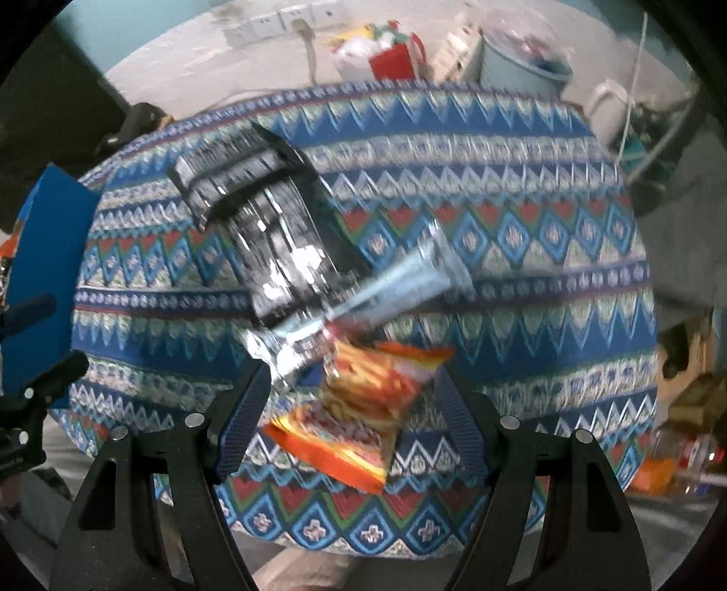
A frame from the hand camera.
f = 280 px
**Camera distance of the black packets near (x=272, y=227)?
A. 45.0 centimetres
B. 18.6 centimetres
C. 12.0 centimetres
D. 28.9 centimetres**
B

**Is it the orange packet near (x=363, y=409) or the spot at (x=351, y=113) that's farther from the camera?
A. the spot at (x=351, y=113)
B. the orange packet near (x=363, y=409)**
A

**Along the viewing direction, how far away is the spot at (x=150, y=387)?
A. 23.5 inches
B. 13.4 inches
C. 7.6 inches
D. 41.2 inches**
C

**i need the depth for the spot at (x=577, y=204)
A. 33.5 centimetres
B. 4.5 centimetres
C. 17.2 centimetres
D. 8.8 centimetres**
C

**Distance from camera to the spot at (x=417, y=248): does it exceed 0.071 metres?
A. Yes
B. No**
A

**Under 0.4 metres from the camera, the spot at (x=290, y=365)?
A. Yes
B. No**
A

